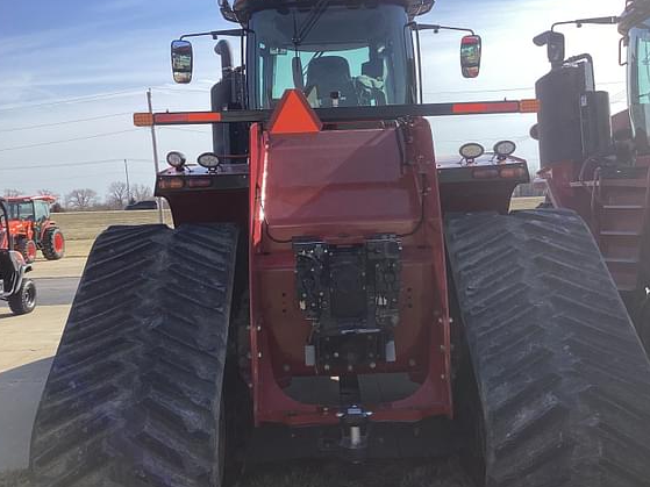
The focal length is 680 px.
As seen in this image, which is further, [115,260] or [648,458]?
[115,260]

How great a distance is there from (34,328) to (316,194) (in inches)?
301

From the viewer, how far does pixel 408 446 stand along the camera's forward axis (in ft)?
10.6

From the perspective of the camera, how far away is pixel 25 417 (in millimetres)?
5095

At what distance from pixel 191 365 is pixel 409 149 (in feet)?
4.58

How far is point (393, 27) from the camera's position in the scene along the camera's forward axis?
191 inches

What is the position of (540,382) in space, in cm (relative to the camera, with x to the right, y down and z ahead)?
(85, 55, 270)

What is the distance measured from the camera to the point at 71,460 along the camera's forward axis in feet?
8.73

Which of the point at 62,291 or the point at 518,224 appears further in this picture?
the point at 62,291

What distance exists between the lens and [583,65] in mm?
6912

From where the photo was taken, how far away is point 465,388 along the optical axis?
315 cm

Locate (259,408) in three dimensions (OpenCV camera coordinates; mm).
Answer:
(-279, 708, 2954)

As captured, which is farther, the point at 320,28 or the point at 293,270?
the point at 320,28

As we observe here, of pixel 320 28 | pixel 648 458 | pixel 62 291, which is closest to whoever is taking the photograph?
pixel 648 458

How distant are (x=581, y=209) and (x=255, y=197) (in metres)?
5.02

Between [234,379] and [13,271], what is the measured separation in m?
9.32

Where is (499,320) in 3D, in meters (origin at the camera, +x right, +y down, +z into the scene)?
(0.74, 0.32, 2.88)

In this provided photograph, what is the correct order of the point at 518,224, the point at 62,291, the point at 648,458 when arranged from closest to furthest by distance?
the point at 648,458 < the point at 518,224 < the point at 62,291

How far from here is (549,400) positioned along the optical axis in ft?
8.75

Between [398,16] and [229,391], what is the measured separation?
117 inches

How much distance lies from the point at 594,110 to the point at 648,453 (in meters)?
4.91

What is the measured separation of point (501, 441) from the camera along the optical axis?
2.68m

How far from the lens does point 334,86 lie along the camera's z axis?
459 cm
